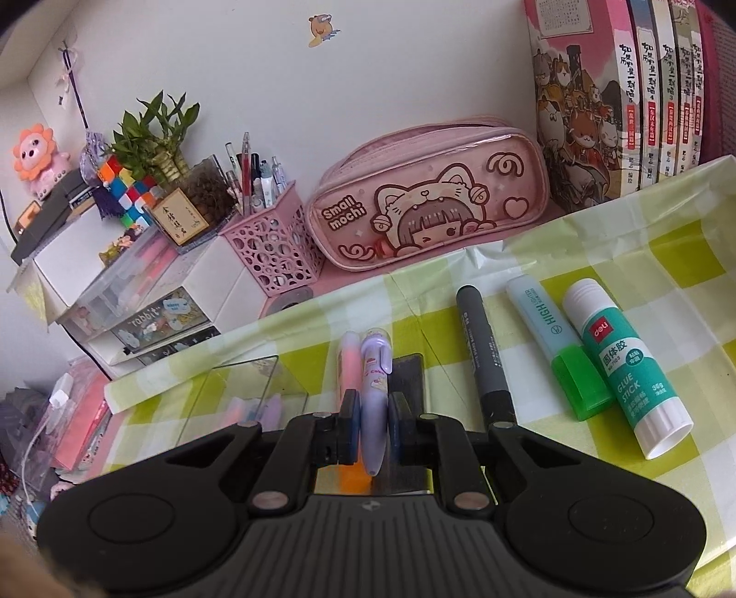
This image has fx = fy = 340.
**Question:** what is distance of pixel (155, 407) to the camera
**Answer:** 12.9 inches or so.

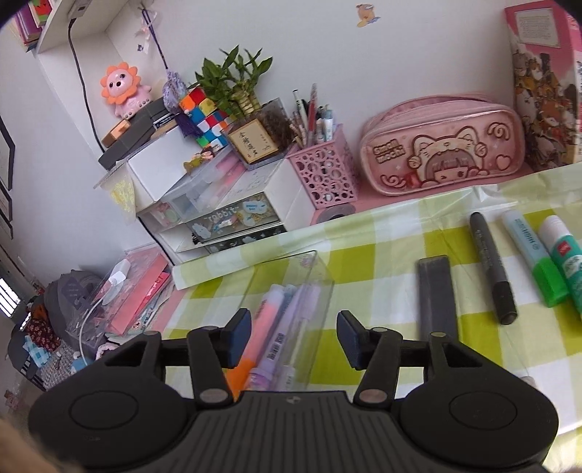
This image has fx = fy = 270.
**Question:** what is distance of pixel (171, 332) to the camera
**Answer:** 14.1 inches or so.

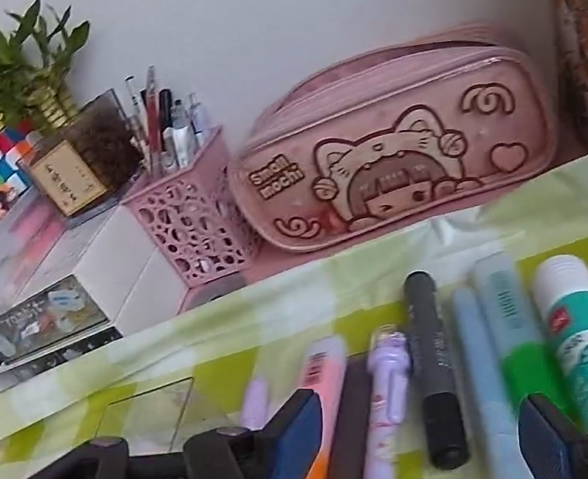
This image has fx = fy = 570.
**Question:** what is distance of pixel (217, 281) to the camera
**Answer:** 18.9 inches or so.

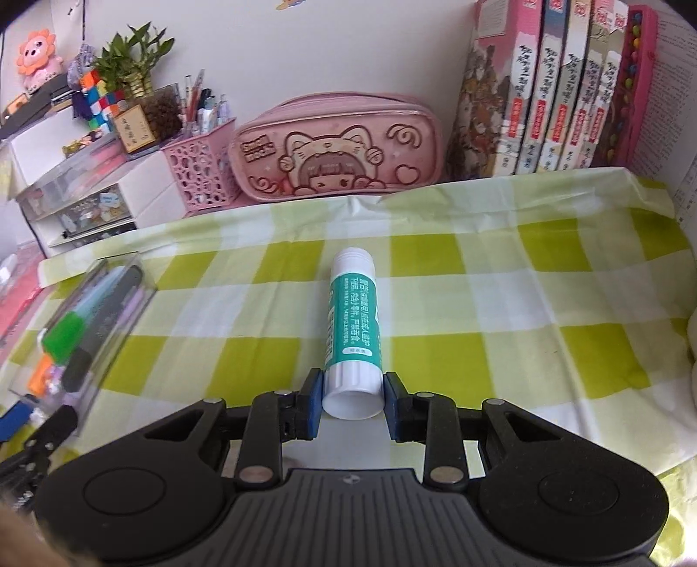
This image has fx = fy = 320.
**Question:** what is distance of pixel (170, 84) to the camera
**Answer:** 12.2 inches or so.

